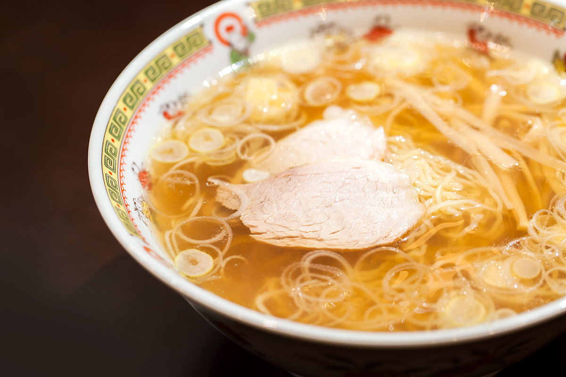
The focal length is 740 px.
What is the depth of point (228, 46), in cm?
31.9
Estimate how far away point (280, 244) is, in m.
0.251
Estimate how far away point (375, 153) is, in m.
0.276
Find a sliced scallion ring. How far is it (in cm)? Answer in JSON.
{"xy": [193, 263], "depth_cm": 24.6}
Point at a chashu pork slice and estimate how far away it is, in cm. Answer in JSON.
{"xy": [327, 204], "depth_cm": 25.9}
